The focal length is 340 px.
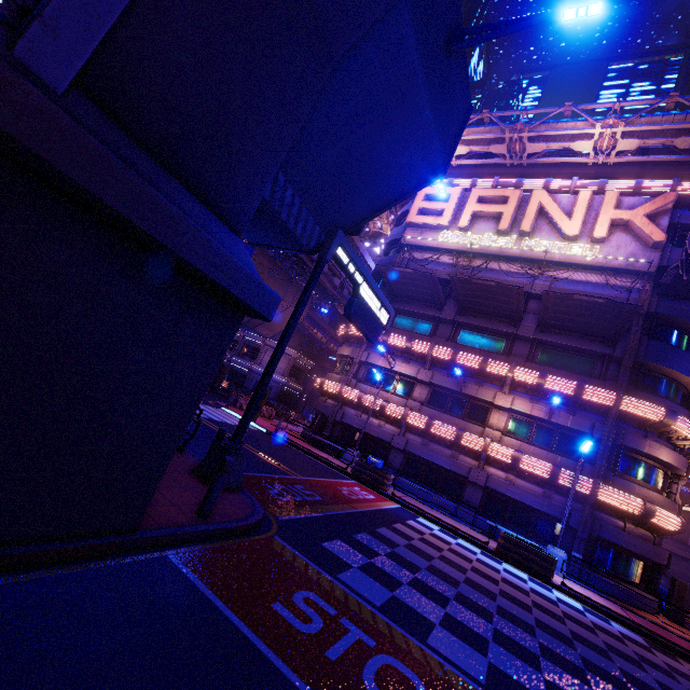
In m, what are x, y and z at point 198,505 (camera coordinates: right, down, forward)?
(-2.76, 3.03, 6.53)

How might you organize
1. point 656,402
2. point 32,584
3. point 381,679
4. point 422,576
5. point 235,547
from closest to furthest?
point 32,584, point 381,679, point 235,547, point 422,576, point 656,402

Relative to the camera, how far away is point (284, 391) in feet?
182

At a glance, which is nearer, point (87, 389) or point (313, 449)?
point (87, 389)

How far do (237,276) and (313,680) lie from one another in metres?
4.90

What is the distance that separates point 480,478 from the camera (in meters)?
19.6

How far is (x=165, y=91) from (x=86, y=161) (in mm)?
1712

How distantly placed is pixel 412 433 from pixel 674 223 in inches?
786

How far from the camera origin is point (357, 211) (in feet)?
35.9

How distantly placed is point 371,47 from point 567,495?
20862 millimetres

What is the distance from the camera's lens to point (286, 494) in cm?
1045

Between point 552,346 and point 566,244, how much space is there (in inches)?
255

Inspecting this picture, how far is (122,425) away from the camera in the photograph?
425cm

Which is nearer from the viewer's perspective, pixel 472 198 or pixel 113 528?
pixel 113 528

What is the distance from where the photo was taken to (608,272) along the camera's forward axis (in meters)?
20.3

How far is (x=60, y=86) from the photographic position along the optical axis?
3.14 m

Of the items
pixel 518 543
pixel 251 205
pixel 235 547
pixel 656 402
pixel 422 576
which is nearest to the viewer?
pixel 251 205

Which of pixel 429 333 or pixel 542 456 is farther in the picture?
pixel 429 333

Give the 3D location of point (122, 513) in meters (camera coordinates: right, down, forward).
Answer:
(-2.94, 2.23, 4.55)

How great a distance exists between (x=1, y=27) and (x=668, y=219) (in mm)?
27461

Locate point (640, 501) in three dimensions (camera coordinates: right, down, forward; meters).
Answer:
(14.02, 7.43, 16.34)

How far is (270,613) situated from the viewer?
15.2 ft

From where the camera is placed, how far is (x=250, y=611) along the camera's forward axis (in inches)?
177
